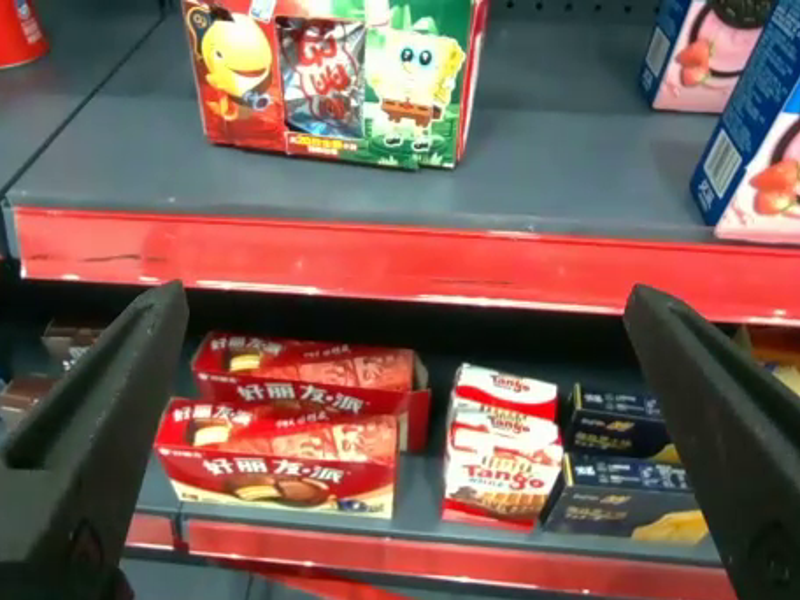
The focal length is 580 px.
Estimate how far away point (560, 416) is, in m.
0.678
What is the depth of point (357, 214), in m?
0.330
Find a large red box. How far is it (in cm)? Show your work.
Position in the image: (330, 378)
Endpoints: (197, 379), (429, 402)
Size in pixels = sqrt((429 - 197)^2 + (402 - 379)^2) = 233 px
Actual size: about 25.8 cm
Depth = focal length * actual size / size in pixels = 580 * 25.8 / 233 = 64.2 cm
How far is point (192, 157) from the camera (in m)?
0.363
